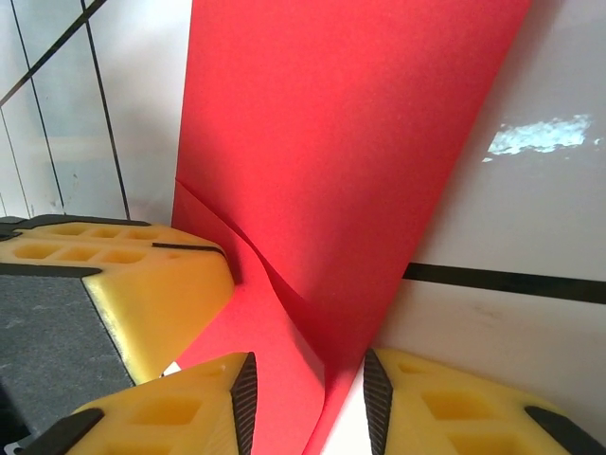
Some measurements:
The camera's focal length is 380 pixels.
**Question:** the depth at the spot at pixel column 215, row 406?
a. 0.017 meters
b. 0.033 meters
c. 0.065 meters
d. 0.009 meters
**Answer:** c.

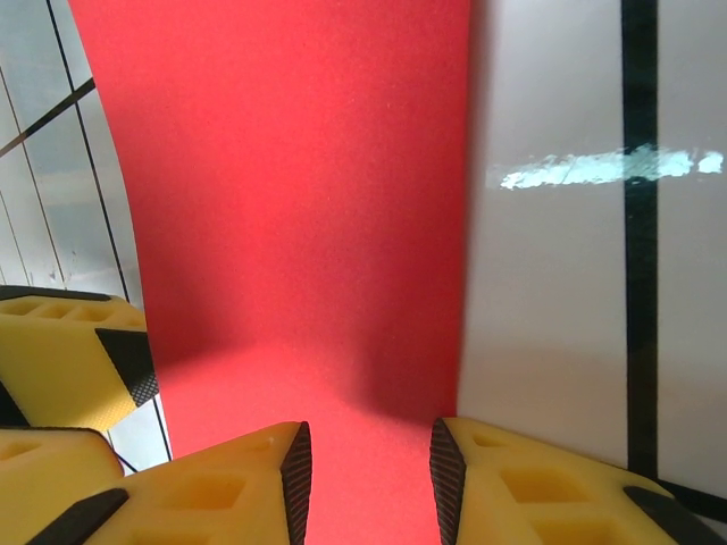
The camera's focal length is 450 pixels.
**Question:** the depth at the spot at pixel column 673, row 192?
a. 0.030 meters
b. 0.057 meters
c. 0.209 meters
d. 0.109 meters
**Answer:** b.

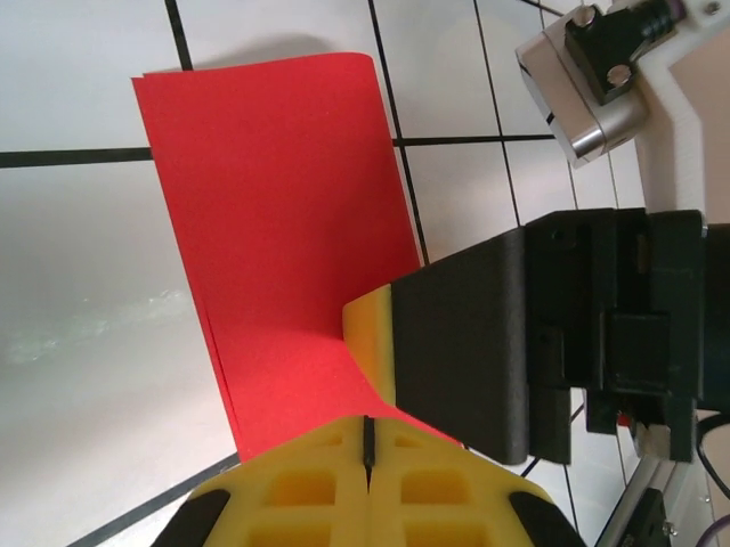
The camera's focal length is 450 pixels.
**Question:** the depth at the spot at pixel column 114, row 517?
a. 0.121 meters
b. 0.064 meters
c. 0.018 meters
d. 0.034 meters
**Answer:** a.

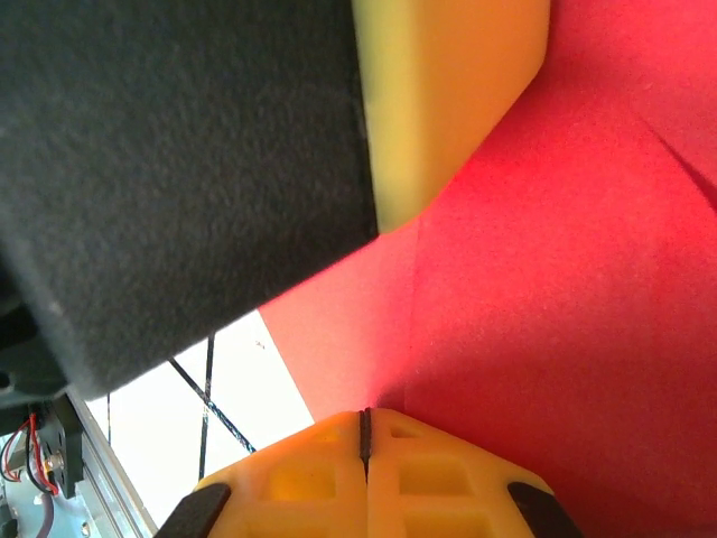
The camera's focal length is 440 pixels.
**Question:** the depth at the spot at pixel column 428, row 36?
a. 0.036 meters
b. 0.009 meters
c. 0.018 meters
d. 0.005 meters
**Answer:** a.

